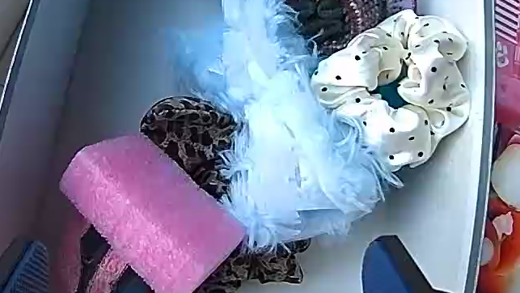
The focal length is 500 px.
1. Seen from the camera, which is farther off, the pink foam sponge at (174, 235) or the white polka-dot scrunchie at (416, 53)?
The white polka-dot scrunchie is further away.
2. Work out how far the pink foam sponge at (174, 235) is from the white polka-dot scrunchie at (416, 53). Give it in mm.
~136 millimeters
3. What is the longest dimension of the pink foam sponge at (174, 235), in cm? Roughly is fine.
My estimate is 7 centimeters.
